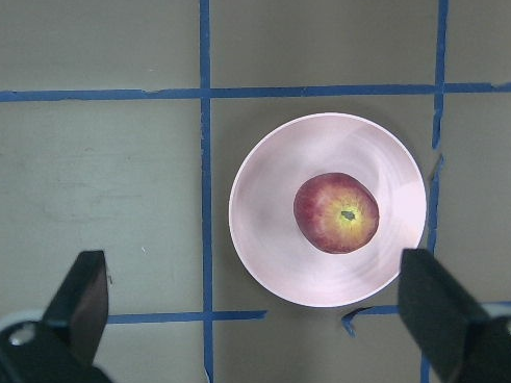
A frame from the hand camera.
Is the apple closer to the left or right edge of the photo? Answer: Right.
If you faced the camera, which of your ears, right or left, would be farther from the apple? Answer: Right.
